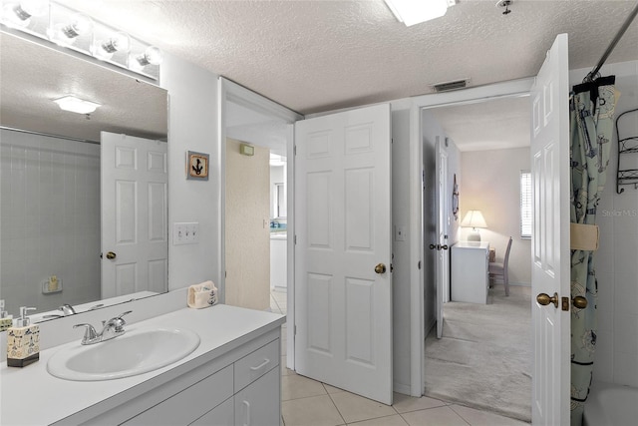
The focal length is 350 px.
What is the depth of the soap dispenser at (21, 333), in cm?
117.5
